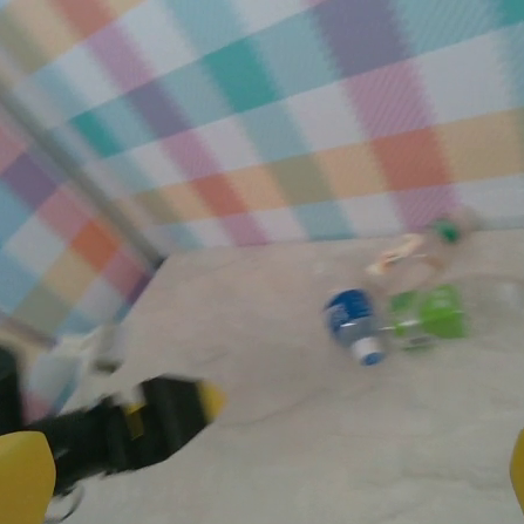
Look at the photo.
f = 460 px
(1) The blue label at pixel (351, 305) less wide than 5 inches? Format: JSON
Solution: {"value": true}
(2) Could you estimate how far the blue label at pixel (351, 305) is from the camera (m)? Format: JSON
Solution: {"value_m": 0.565}
